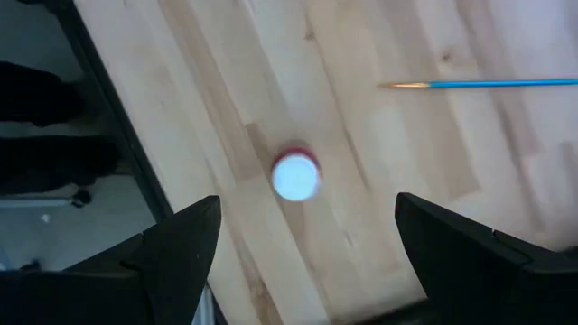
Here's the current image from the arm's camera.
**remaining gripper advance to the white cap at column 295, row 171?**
2.4 inches.

